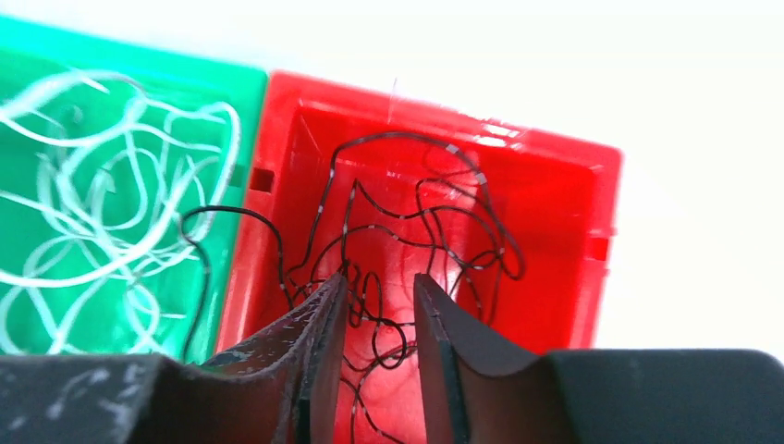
the red plastic bin at pixel column 545, row 259 left-right relation to gripper: right
fingertip approach distance the red plastic bin at pixel column 545, row 259: 10 mm
